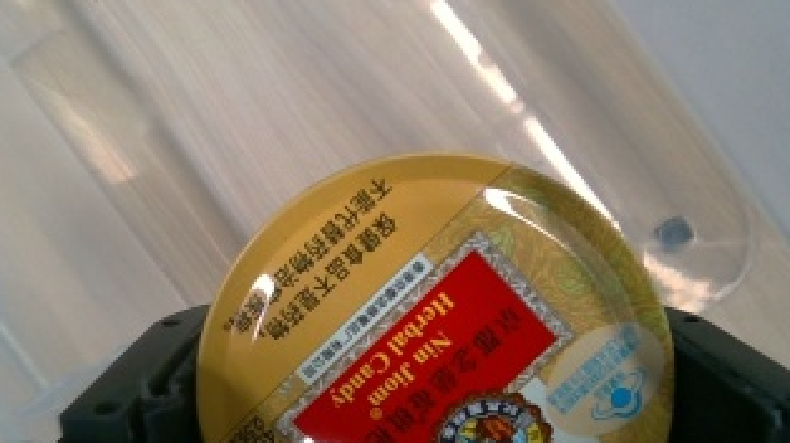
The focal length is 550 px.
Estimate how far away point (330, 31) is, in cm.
18.7
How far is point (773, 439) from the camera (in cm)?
6.3
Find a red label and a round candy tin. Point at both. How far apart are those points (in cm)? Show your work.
Red label: at (471, 336), depth ≈ 7.2 cm
Round candy tin: at (439, 351), depth ≈ 7.2 cm
Offset across the image ≈ 0.5 cm
Depth offset = 7.2 − 7.2 = 0.0 cm
Straight-line distance = √(offset across the image² + depth offset²) = √(0.5² + 0.0²) = 0.5 cm
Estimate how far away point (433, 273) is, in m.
0.072
